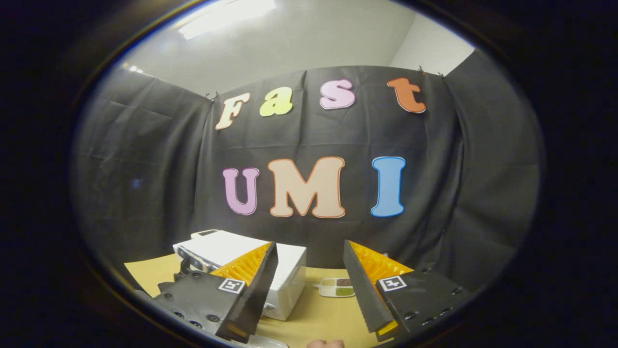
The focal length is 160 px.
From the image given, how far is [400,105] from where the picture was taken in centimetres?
59.3

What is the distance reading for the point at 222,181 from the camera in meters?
0.83

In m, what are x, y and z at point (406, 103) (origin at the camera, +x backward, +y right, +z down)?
(-0.581, 0.481, -0.419)

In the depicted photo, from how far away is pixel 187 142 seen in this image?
2.762 feet

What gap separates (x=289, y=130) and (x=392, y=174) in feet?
1.77

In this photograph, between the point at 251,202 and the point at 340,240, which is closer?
the point at 340,240

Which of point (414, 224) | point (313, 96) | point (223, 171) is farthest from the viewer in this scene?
point (223, 171)

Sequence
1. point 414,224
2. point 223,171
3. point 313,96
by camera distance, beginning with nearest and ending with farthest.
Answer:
point 414,224
point 313,96
point 223,171

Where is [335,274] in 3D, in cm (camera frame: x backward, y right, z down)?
(-60.0, 12.1, 52.4)

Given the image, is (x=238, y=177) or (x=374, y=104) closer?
(x=374, y=104)

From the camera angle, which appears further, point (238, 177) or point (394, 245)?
point (238, 177)

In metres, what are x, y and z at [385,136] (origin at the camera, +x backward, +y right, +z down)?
(-0.615, 0.334, -0.209)

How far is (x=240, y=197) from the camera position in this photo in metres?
0.79

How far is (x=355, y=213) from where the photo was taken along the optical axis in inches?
25.29

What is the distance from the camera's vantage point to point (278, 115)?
75.7 centimetres

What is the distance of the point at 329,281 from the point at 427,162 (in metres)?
0.74

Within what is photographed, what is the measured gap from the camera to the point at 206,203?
0.86 m

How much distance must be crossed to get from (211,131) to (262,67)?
669 millimetres

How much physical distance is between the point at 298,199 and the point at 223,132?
695mm

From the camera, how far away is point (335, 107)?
683 mm

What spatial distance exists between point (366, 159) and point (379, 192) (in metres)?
0.17

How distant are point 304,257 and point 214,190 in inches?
28.47

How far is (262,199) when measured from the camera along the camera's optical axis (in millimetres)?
754
